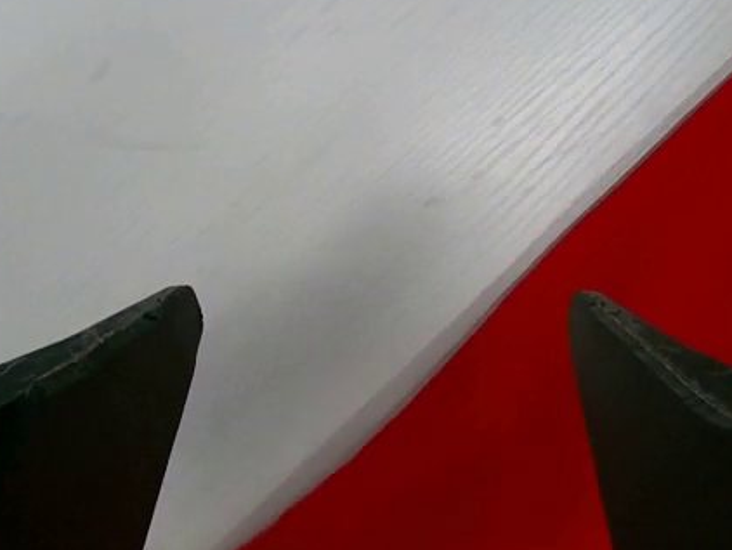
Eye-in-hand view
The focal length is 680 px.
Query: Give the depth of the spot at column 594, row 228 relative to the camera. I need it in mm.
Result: Roughly 214 mm.
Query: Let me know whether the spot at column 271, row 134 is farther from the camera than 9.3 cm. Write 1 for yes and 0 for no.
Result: 1
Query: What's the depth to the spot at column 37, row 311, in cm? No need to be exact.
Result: 24 cm from the camera.
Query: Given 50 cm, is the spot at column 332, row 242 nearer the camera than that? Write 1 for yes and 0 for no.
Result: 1
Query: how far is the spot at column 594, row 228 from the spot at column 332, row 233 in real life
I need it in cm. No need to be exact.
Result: Around 8 cm.
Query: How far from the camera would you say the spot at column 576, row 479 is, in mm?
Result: Its depth is about 211 mm.
